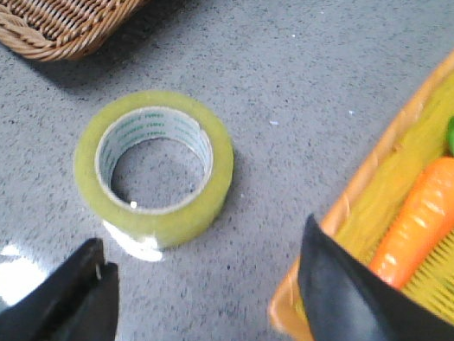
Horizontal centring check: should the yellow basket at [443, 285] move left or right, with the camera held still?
left

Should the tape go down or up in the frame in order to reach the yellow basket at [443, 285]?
down

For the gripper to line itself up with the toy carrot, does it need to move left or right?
right

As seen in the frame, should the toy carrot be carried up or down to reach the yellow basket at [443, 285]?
down

